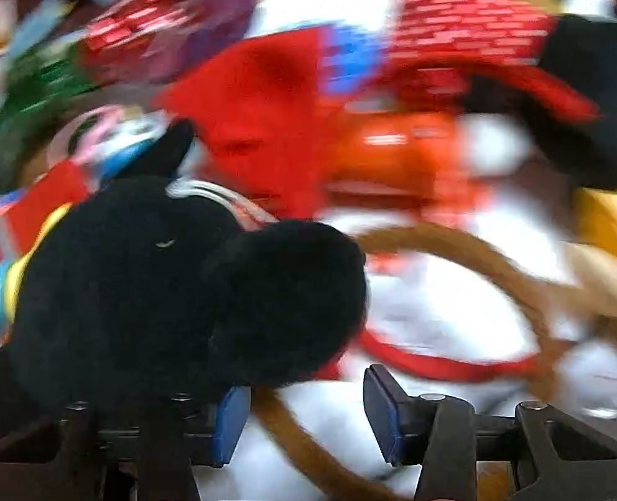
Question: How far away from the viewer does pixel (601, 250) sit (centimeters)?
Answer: 20

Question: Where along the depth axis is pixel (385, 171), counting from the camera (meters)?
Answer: 0.24

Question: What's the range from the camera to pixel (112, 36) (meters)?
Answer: 0.28

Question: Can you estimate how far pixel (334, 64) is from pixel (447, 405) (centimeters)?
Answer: 30

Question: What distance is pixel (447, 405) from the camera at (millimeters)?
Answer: 98

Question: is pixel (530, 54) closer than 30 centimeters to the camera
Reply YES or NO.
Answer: YES

